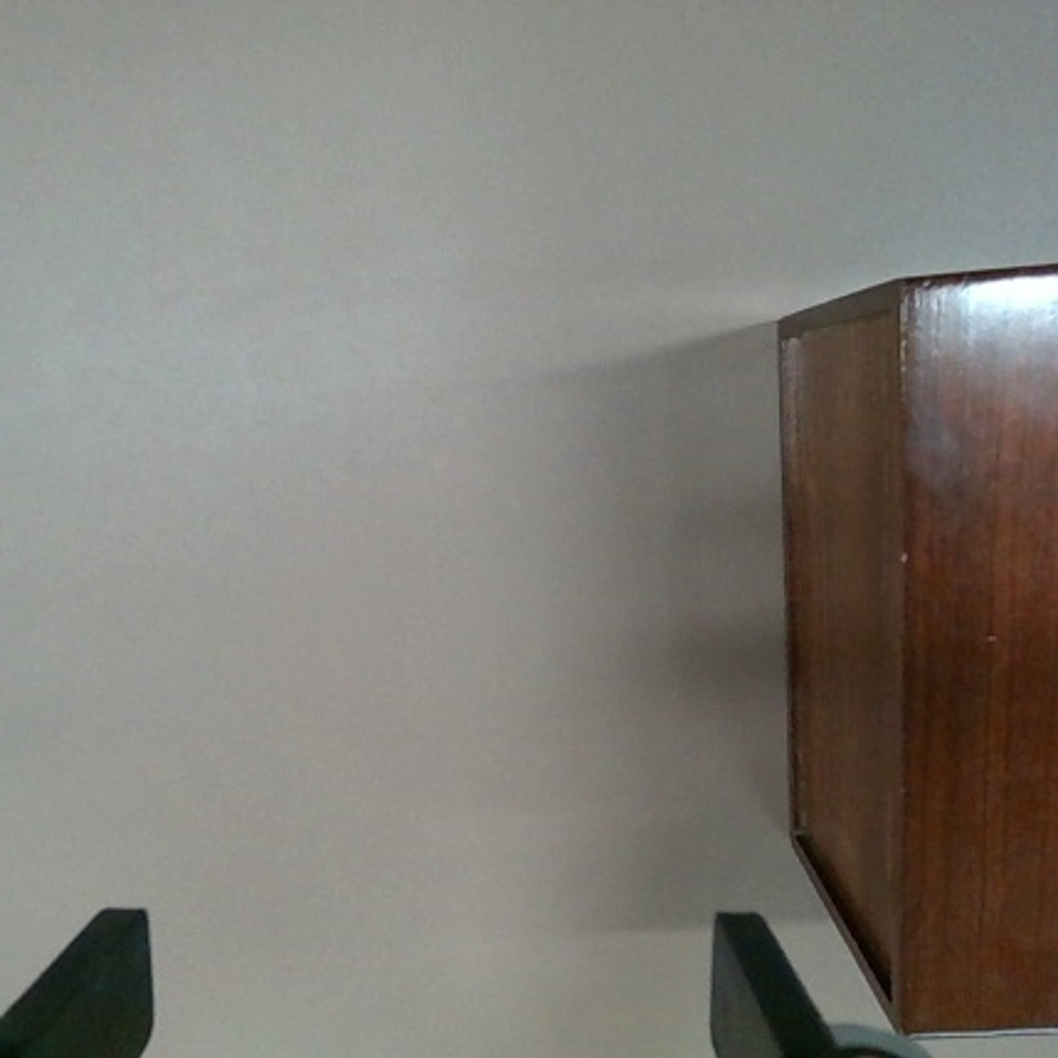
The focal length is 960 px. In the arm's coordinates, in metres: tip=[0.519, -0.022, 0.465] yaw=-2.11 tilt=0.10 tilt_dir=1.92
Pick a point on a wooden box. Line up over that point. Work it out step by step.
Wooden box: pixel (1029, 455)
Going straight down, the gripper lands at: (522, 576)
Gap right in the image ≈ 0.217 m
Gap up in the image ≈ 0.078 m
Image right, in the arm's axes = (cos(yaw), sin(yaw)) = (cos(-2.11), sin(-2.11)) = (-0.513, -0.858)
Image up, in the arm's axes = (-sin(yaw), cos(yaw)) = (0.858, -0.513)
Move = gap right × image right + gap up × image up = 0.217 × (-0.513, -0.858) + 0.078 × (0.858, -0.513) = (-0.044, -0.226) m
Target = tip + move = (0.519, -0.022) + (-0.044, -0.226) = (0.475, -0.248) m
Distance to move = √((-0.044)² + (-0.226)²) = 0.230 m
Already lined up (within 0.02 m)? 0.230 ≥ 0.02, so no
